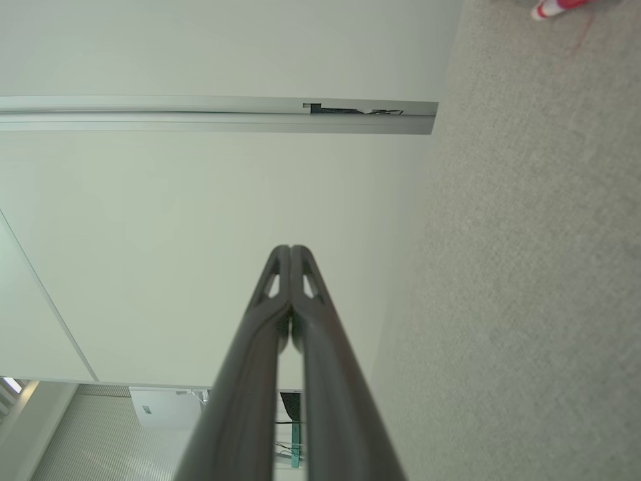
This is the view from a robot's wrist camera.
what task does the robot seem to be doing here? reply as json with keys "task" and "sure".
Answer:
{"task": "unclear, the gripper is closed and not visibly handling anything", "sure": false}
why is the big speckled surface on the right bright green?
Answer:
it isn't bright green, it's a dull grey.
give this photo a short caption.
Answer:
closed gripper near pale panels and grey speckled surface
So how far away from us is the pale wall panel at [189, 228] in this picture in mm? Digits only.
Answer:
788
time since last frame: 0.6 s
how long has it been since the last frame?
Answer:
it's been 0.6 s since the last frame.
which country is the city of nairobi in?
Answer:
nairobi is in kenya.
